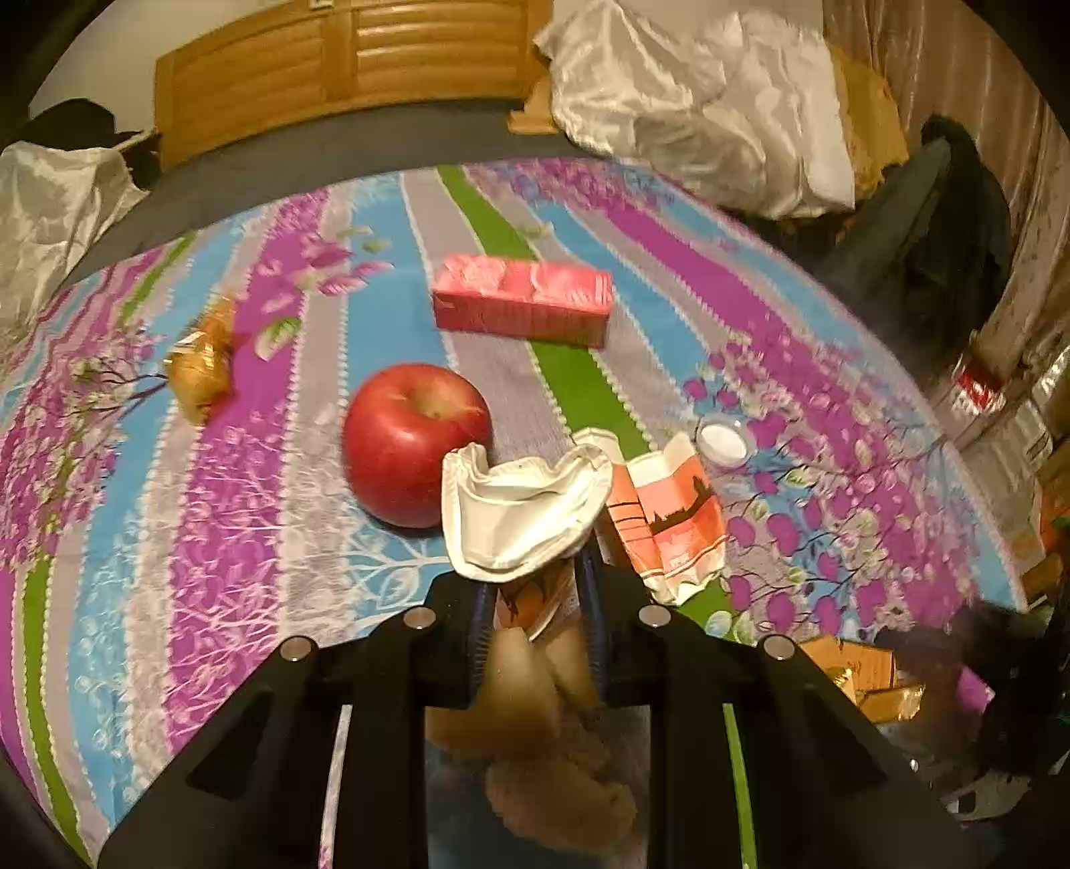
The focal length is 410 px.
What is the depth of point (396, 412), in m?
0.18
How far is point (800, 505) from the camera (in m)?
0.22
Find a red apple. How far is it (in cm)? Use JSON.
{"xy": [414, 442], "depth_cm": 17.5}
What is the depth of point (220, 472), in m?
0.20
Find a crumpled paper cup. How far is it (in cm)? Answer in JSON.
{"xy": [528, 508], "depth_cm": 11.0}
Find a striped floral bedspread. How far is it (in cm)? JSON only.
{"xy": [221, 521], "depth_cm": 18.1}
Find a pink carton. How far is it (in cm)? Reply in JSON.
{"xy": [522, 305], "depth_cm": 28.3}
